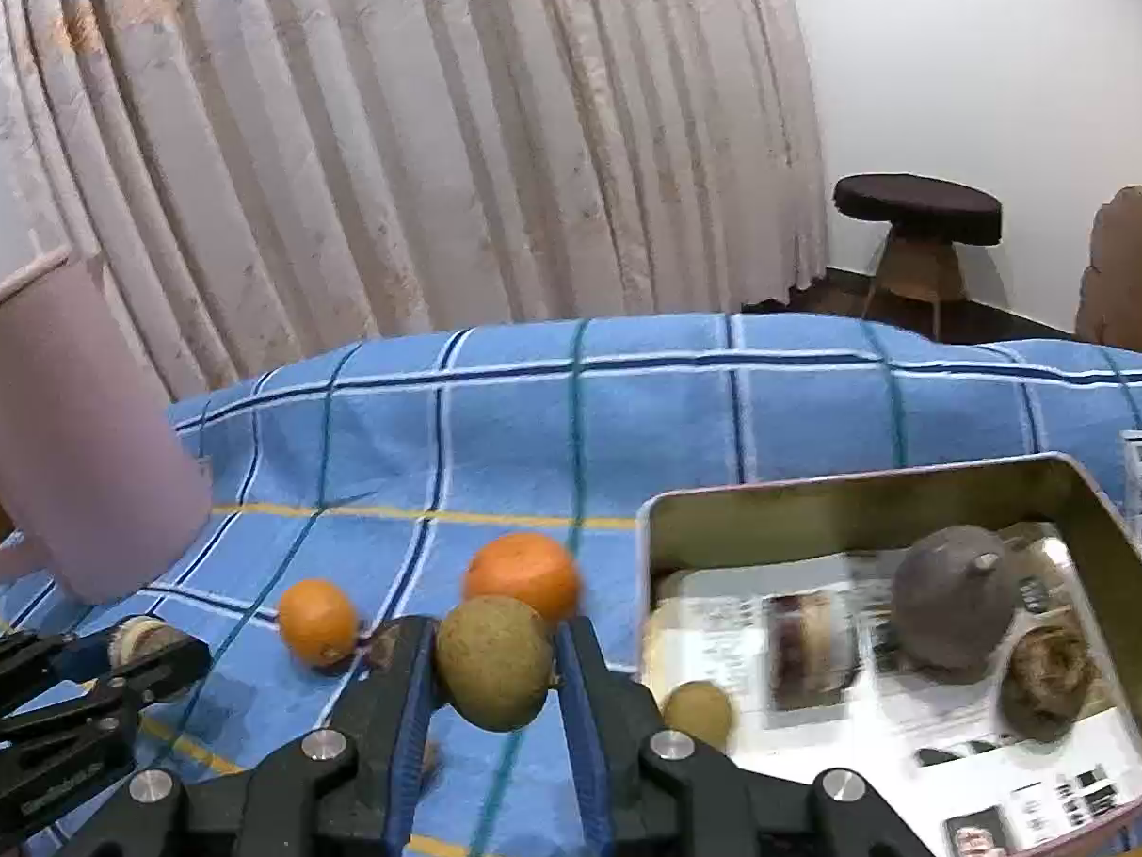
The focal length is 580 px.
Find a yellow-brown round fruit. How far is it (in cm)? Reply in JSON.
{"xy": [491, 641], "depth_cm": 11.0}
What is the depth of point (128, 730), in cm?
14.9
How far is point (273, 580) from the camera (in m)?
0.294
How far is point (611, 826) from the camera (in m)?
0.067
